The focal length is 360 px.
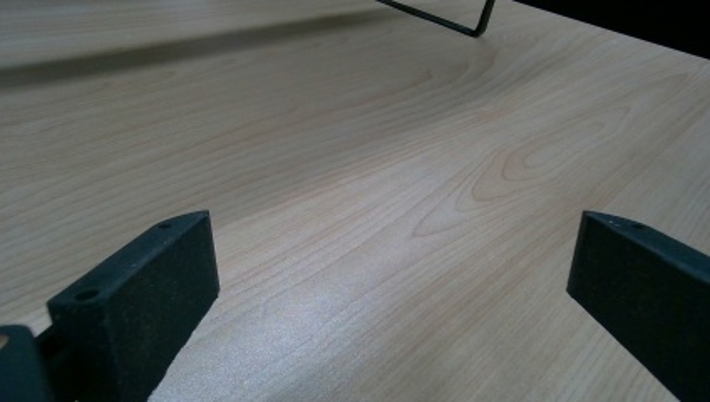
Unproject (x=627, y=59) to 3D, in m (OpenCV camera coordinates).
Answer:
(0.403, -0.211, 0.534)

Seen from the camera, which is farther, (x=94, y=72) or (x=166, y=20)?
(x=166, y=20)

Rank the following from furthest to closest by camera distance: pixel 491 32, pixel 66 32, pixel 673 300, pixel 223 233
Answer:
pixel 491 32 > pixel 66 32 > pixel 223 233 > pixel 673 300

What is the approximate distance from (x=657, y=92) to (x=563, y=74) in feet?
0.363

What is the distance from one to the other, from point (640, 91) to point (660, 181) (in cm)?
21.7

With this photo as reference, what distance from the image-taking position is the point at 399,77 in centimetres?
39.1

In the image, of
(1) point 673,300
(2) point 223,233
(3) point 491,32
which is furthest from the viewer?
(3) point 491,32

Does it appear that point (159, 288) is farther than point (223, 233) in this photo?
No

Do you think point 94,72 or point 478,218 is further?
point 94,72

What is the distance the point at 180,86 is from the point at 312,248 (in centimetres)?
22.2

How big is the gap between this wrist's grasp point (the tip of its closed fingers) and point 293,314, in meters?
0.079

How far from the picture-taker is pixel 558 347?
169 millimetres

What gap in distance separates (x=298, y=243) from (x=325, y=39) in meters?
0.344

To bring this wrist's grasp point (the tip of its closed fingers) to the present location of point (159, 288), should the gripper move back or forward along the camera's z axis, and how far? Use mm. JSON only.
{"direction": "back", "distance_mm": 44}

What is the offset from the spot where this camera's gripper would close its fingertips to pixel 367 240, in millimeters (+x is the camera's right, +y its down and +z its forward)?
(-2, 15, 94)

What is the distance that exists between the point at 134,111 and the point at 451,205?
0.251m

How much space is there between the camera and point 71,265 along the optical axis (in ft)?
0.570

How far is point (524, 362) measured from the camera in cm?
16.1

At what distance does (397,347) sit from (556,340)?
77 mm

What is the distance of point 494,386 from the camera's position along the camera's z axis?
152mm

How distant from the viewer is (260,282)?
17.8cm

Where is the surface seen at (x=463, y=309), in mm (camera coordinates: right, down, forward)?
(53, 53, 179)

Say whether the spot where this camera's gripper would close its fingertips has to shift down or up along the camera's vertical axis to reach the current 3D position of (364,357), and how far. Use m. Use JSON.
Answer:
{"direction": "down", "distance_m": 0.059}

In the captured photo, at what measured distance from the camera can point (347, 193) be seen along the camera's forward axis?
0.776 ft

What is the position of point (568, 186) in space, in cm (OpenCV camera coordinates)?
(15.9, -1.1, 26.9)

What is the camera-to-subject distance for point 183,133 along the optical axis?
268 millimetres

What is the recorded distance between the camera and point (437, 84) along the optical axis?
38.7 cm
